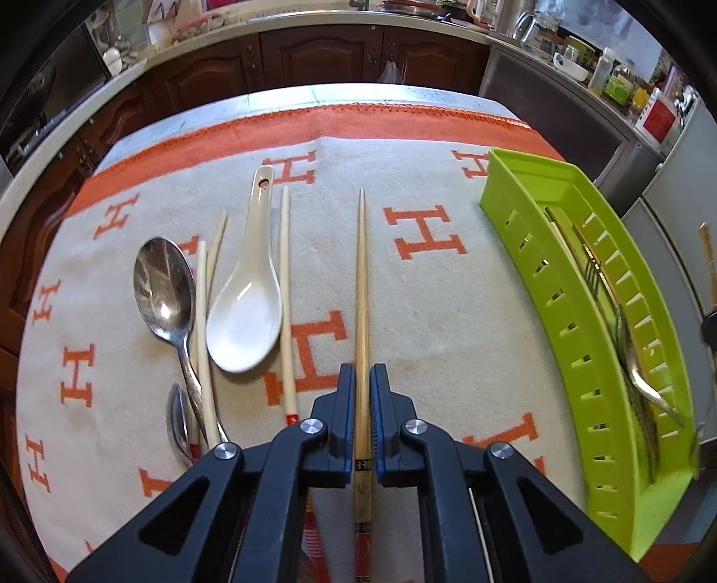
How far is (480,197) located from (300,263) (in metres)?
0.151

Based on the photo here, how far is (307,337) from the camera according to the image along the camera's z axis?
136mm

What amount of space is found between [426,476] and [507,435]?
3.40 inches

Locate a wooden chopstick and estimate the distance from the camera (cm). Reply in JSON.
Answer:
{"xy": [361, 278], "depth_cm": 14.7}

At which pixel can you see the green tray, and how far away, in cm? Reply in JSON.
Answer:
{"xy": [560, 278], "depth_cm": 12.2}

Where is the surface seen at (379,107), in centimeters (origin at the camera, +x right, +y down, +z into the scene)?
(2.6, -22.6, 25.8)

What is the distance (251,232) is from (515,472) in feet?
0.562

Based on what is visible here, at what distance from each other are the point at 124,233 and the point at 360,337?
214mm

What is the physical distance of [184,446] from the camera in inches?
3.95

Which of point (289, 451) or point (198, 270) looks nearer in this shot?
point (289, 451)

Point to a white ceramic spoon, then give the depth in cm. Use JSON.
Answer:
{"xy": [247, 314], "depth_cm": 13.5}

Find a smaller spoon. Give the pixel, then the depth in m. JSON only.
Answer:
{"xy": [179, 424], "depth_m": 0.104}

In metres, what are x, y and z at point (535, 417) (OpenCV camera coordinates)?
(0.100, 0.063, 0.121)

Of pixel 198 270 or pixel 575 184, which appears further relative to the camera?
pixel 575 184

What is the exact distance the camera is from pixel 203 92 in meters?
0.554

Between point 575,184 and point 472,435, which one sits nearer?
point 472,435

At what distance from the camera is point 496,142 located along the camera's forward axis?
0.249m

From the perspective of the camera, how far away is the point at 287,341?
13.3 centimetres

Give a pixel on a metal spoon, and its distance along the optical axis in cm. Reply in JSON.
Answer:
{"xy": [164, 287], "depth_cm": 12.5}

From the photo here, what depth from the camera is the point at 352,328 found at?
0.459 ft

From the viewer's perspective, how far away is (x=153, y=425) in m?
0.108

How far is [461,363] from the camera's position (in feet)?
0.440
